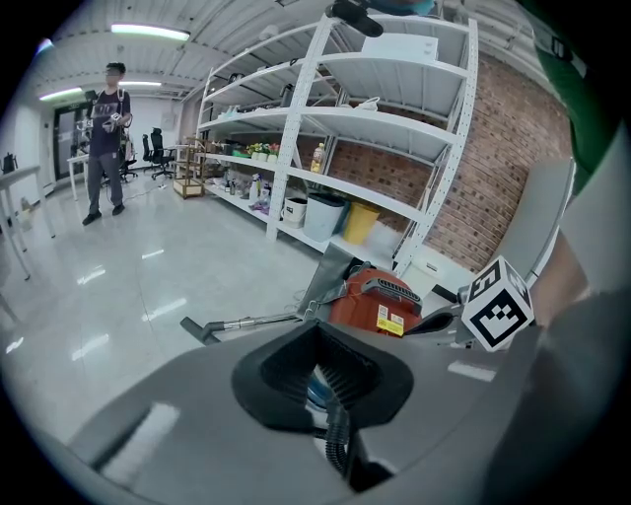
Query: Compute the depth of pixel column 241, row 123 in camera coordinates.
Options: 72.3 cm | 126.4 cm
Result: 126.4 cm
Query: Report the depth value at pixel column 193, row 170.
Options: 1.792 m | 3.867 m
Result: 1.792 m
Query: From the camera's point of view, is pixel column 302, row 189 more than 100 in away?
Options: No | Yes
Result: No
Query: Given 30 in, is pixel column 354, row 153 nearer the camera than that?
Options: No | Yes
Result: No
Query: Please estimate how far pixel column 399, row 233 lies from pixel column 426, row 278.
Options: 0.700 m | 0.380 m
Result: 0.700 m
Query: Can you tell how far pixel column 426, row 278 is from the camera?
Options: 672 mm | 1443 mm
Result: 672 mm
